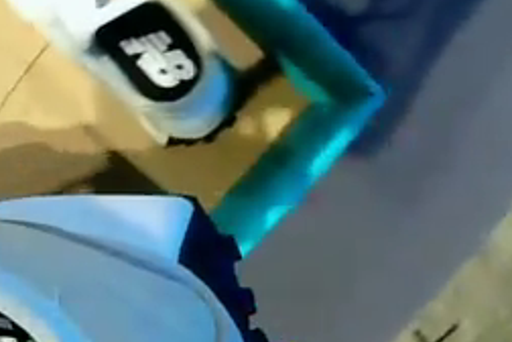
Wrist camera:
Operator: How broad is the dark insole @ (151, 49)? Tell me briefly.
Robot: The span of the dark insole @ (151, 49) from edge to edge is 4.6 cm.
